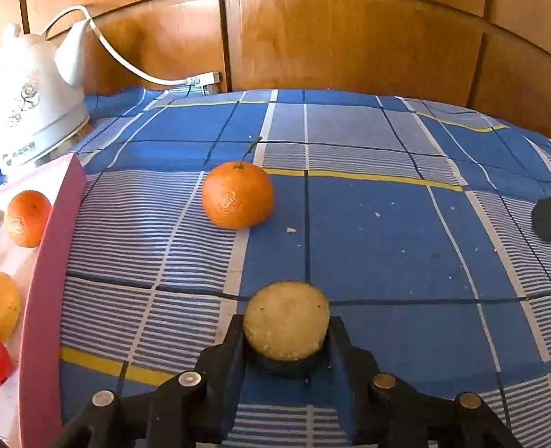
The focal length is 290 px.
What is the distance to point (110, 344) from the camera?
11.1 cm

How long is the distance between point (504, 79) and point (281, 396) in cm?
55.1

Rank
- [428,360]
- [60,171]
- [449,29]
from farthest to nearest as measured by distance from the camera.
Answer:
[449,29], [60,171], [428,360]

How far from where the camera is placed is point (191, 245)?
16.0 centimetres

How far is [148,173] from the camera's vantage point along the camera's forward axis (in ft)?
0.708

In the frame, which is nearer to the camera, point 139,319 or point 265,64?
point 139,319

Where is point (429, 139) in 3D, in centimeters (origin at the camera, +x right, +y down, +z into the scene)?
(16.3, -9.3, 26.9)

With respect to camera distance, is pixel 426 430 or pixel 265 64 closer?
pixel 426 430

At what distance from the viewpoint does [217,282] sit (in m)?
0.141

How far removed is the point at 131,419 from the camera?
0.191 ft

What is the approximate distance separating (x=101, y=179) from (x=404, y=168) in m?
0.255

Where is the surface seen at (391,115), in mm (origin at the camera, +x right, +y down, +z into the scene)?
(135, -131, 308)

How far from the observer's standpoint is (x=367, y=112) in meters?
0.309

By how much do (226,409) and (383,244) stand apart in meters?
0.128

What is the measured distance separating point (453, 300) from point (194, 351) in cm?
13.2

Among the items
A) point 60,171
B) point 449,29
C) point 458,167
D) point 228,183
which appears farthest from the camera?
point 449,29

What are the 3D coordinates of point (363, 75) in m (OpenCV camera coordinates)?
(0.127, -0.223, 0.377)

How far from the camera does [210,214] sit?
15.9 centimetres

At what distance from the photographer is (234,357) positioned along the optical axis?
86 millimetres

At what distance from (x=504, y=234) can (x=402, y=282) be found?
4.25 inches

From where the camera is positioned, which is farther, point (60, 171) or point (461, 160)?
point (461, 160)

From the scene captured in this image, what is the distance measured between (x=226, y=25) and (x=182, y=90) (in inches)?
4.61

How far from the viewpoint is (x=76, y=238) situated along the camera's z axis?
0.535 feet
